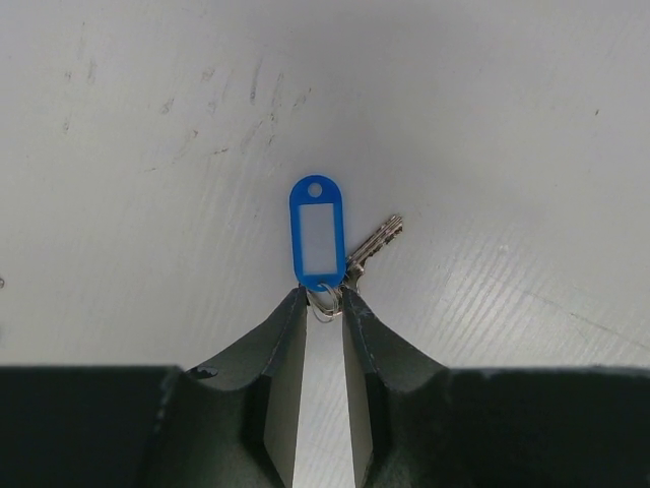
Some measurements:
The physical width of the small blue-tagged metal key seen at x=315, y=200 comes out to 21 mm.
